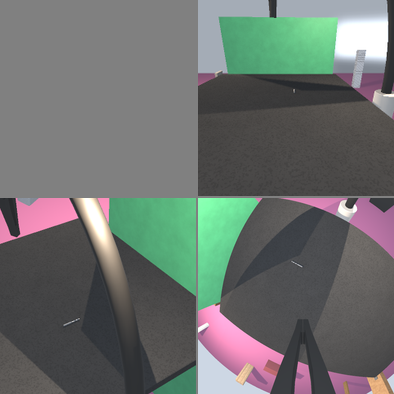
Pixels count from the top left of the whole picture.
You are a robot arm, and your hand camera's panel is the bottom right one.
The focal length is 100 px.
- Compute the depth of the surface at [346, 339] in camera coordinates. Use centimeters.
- About 45 centimeters
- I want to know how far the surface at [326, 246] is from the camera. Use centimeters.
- About 37 centimeters
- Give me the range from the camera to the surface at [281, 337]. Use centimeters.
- About 51 centimeters
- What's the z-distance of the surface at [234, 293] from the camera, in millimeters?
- About 505 millimeters
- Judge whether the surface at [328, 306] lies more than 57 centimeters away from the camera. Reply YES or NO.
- NO
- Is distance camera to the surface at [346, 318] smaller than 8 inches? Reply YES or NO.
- NO
